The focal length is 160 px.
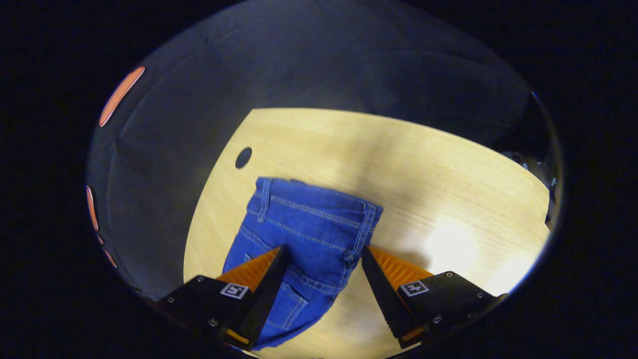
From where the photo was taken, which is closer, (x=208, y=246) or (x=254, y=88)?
(x=208, y=246)

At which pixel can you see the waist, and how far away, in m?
(319, 195), 0.166 m

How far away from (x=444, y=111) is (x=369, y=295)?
0.777 m

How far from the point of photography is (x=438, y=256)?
0.105m

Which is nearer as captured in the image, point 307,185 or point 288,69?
point 307,185

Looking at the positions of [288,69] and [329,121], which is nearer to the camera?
[329,121]

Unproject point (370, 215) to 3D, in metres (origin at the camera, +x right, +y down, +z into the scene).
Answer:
(0.046, 0.033, 0.141)

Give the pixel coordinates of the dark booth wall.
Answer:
(164, 165)

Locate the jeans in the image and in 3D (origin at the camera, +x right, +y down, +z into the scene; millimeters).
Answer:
(304, 239), at (-16, 63, 152)

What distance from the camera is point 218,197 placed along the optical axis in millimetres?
312

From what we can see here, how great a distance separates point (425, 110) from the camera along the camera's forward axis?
510 millimetres

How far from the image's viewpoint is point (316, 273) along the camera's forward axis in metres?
0.132

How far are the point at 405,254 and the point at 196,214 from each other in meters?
0.502

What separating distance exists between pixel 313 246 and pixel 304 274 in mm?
36

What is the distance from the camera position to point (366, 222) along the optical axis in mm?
140

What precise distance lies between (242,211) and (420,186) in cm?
26.7

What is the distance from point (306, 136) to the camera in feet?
0.802

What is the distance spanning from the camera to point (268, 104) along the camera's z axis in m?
0.423

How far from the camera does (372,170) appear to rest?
172 mm

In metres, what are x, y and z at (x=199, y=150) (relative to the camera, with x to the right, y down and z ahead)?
(-0.315, -0.098, 0.318)
